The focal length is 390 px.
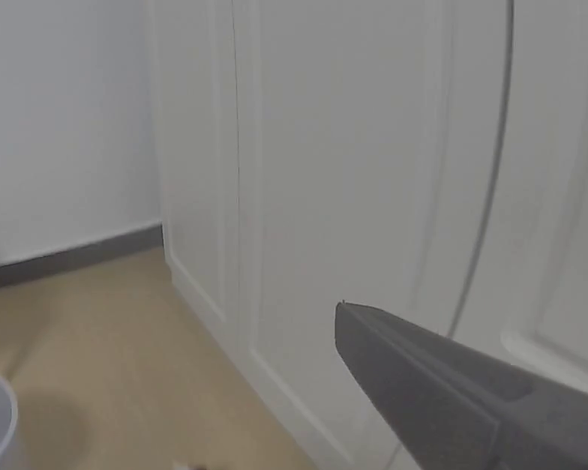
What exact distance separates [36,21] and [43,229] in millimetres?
639

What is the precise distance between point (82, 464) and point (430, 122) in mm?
818

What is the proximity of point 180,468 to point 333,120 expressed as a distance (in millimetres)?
655

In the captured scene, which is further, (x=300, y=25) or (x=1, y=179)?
(x=1, y=179)

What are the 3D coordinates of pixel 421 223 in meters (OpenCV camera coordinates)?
(0.129, -0.008, 0.412)

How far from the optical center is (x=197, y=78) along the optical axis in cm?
66.0

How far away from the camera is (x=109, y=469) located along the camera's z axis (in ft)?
2.210

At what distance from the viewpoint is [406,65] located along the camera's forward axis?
356 millimetres

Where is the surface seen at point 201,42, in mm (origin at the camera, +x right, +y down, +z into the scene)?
(-149, -335, 612)

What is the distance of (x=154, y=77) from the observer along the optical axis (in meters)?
0.819

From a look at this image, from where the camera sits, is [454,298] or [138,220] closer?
[454,298]

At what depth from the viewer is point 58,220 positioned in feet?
3.441

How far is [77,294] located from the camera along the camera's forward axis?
1.068 metres

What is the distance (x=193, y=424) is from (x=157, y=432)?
7.8cm

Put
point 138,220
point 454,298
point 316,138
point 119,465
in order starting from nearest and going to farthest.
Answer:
point 454,298 < point 316,138 < point 119,465 < point 138,220

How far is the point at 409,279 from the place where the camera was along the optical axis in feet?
1.467

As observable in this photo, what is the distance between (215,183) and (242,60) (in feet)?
0.862

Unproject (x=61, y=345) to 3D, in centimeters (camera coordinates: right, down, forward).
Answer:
(-56.8, 32.2, 89.7)

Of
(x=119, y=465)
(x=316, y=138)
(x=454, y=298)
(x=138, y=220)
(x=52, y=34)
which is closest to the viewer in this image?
(x=454, y=298)

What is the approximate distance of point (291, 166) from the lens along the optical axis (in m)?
0.544

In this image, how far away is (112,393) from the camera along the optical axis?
0.819m

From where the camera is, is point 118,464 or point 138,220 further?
point 138,220

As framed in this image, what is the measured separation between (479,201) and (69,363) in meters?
0.930
